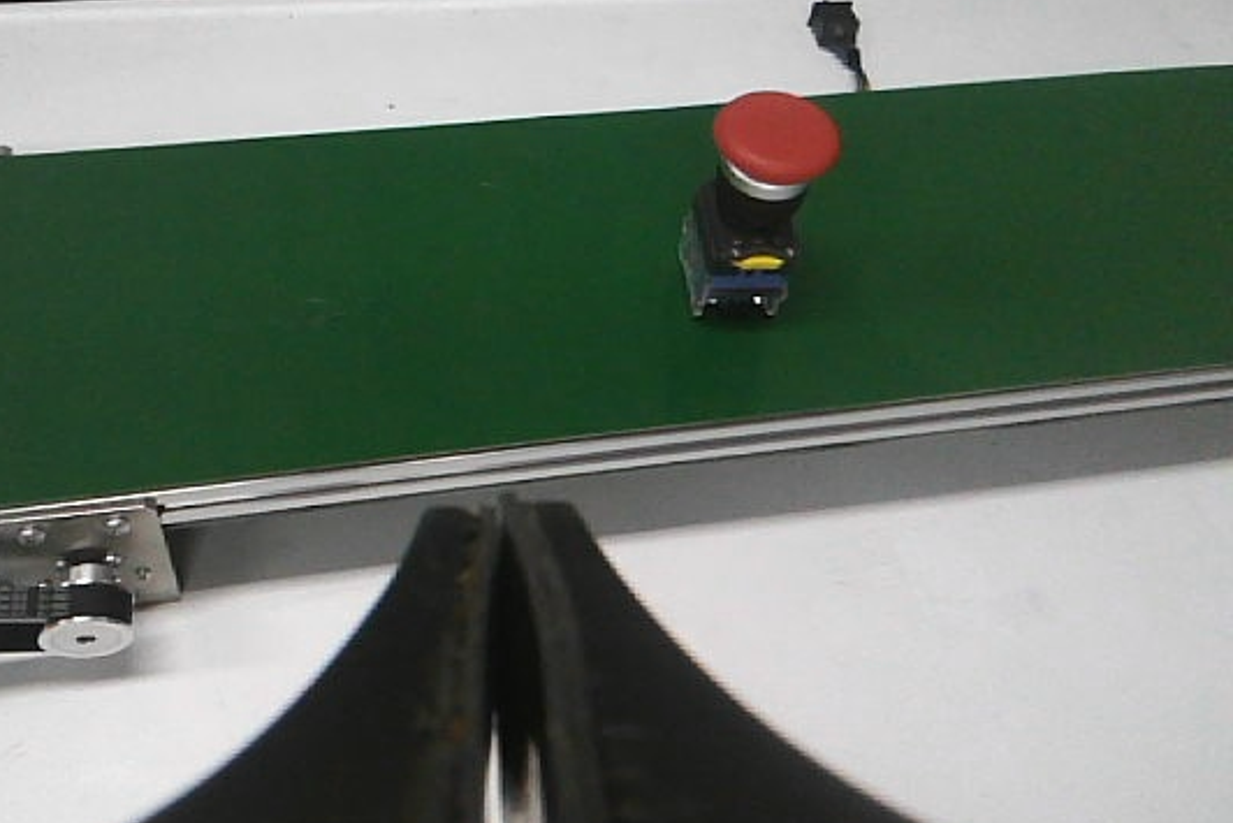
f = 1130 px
Question: Tell me the width of the red button in the real world. Answer in cm.
Answer: 3.6 centimetres wide.

Question: how far away is the red button from the camera in this shot
Answer in cm.
Answer: 33.5 centimetres.

